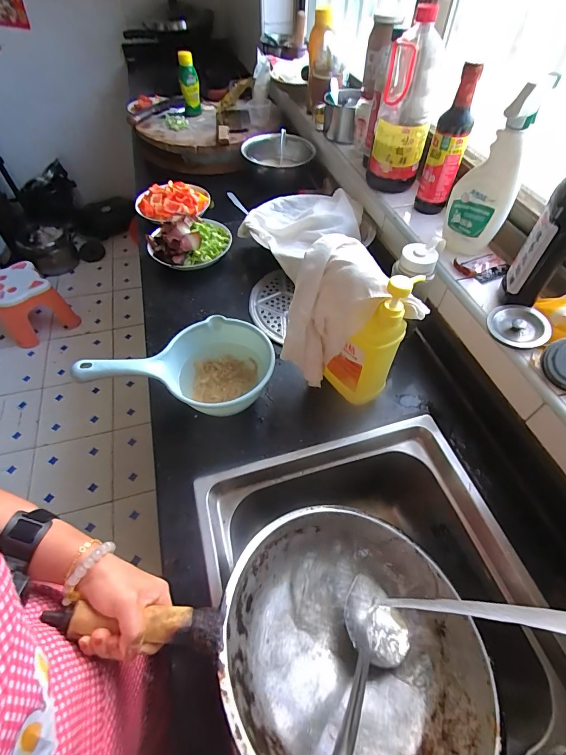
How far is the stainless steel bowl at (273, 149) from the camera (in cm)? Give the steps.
Edges: (240, 149), (315, 149)
True span ≈ 22.1 cm
Span in the image = 315 - 240 = 75 px
Focal length ≈ 360 px
Distance = focal length · true span / span in the image = 360 · 22.1 / 75 = 106.1 cm
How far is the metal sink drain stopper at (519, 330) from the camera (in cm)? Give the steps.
Edges: (486, 323), (552, 331)
True span ≈ 10.2 cm
Span in the image = √((552 - 486)² + (331 - 323)²) = 66 px
Distance = focal length · true span / span in the image = 360 · 10.2 / 66 = 55.6 cm
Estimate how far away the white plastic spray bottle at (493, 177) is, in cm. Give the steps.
Edges: (548, 75), (458, 255)
True span ≈ 32.6 cm
Span in the image = √((548 - 458)² + (255 - 75)²) = 201 px
Distance = focal length · true span / span in the image = 360 · 32.6 / 201 = 58.4 cm
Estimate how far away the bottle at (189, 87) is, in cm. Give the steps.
Edges: (182, 50), (196, 116)
True span ≈ 21.4 cm
Span in the image = √((196 - 182)² + (116 - 50)²) = 67 px
Distance = focal length · true span / span in the image = 360 · 21.4 / 67 = 115.0 cm
